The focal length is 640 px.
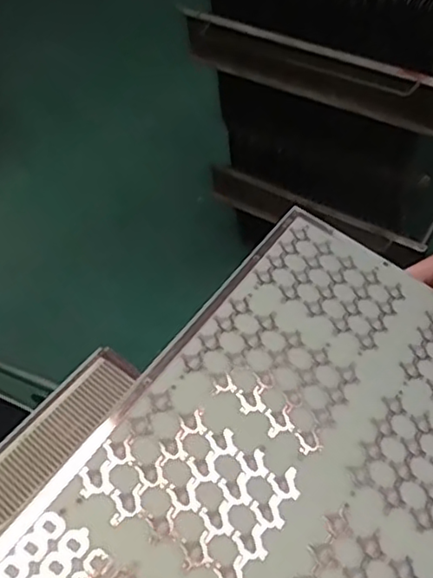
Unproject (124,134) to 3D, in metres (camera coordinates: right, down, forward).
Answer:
(-0.216, -0.363, 1.516)

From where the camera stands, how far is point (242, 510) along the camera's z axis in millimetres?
269

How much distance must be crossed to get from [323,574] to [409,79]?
2.118ft

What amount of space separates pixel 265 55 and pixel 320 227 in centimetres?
57.3

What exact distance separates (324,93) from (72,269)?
0.838 m

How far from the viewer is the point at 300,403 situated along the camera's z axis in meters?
0.304

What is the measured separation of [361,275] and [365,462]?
0.113m

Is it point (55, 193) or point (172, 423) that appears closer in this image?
point (172, 423)

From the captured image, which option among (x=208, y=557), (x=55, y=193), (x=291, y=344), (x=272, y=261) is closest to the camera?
(x=208, y=557)

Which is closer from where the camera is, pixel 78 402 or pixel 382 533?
pixel 382 533

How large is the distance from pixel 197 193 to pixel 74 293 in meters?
0.367

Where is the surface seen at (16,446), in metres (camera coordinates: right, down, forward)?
(-0.175, 0.138, 0.595)

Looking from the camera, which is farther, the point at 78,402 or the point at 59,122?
the point at 59,122

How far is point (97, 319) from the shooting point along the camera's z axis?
5.005ft

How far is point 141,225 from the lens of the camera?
152.6 centimetres

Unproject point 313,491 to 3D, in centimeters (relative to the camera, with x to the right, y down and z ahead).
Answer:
(4.2, 8.7, 28.0)

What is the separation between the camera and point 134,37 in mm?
1871

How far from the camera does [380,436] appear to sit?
304 millimetres

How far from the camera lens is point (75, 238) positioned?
1.520 metres

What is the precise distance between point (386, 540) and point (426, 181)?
0.744m

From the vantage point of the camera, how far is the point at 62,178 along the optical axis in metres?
1.496

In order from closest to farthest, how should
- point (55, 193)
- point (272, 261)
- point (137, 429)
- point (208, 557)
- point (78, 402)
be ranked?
point (208, 557) → point (137, 429) → point (272, 261) → point (78, 402) → point (55, 193)

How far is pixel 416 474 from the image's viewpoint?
0.296m
